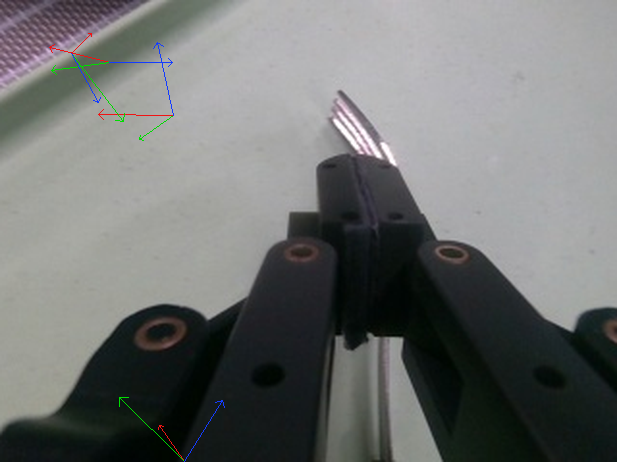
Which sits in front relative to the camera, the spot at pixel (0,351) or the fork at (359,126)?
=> The spot at pixel (0,351)
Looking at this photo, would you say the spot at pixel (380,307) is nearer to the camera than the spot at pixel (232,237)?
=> Yes
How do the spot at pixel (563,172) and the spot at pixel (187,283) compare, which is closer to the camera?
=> The spot at pixel (187,283)
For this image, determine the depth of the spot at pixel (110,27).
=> Approx. 11.2 centimetres
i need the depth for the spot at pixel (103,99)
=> Approx. 11.6 centimetres
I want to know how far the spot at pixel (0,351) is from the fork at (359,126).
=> Approx. 11.4 centimetres
